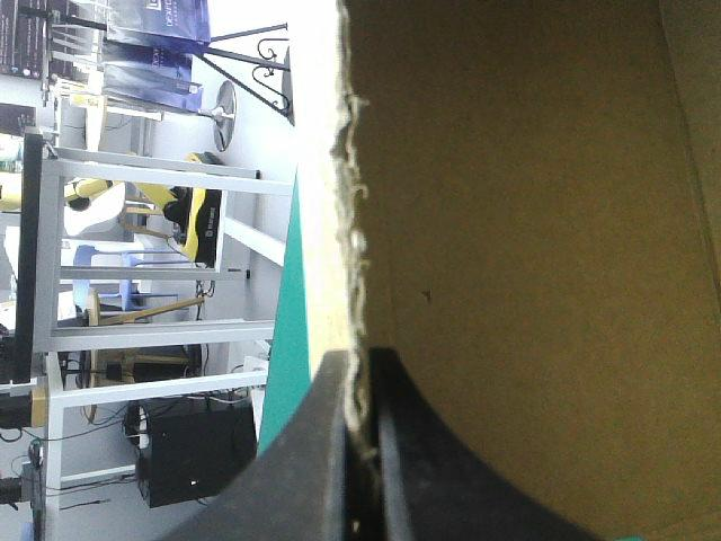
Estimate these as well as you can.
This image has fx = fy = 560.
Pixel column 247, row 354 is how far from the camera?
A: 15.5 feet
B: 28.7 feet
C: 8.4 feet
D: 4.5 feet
C
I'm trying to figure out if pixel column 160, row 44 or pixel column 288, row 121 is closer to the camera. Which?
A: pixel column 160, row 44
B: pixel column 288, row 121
A
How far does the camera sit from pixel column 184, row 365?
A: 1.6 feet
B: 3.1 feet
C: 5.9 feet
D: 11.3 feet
D
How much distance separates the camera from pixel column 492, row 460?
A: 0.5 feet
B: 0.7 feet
A
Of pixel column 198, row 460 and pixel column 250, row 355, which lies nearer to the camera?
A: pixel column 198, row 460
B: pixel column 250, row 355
A
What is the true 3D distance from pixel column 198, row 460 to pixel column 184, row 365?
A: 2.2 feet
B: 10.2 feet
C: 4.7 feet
C
